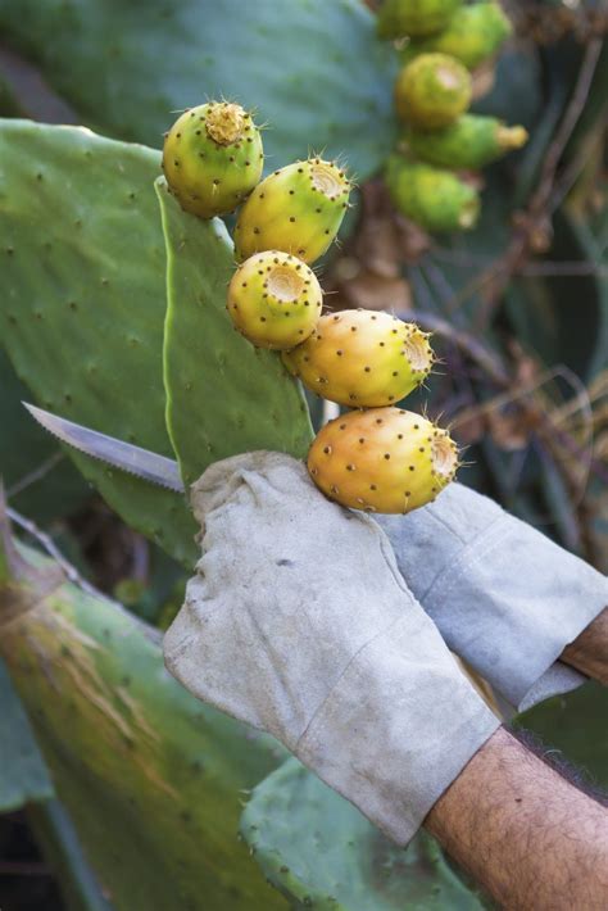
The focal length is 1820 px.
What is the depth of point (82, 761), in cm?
115.5
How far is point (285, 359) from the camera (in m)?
0.920
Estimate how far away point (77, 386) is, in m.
1.076
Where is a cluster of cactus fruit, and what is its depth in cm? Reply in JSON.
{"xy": [294, 306], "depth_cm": 86.3}
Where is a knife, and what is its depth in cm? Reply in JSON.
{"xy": [112, 451], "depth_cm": 104.9}
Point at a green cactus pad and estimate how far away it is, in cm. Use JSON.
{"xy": [218, 358], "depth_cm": 96.4}
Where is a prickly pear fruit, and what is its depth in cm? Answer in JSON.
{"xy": [382, 459], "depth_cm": 86.7}
